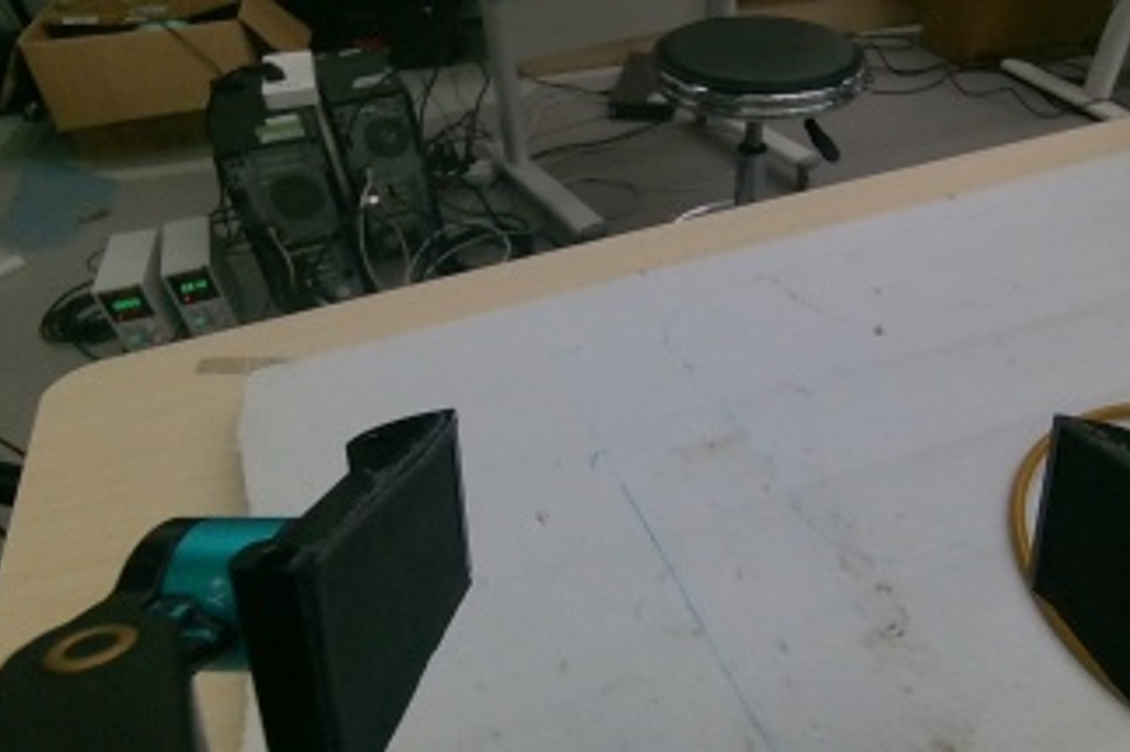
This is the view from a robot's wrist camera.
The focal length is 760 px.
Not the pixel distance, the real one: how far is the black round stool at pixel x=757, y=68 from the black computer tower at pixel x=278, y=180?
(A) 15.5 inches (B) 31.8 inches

(B)

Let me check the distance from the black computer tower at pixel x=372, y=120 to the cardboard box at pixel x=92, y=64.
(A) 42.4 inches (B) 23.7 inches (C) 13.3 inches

(A)

